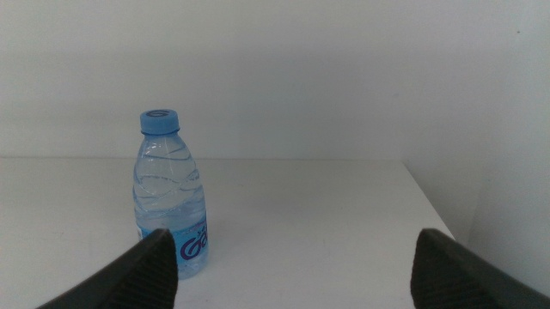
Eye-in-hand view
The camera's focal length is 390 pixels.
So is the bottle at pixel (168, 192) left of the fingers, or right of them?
left

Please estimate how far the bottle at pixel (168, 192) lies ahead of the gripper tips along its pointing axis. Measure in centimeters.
21.0

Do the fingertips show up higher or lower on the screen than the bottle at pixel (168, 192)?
lower

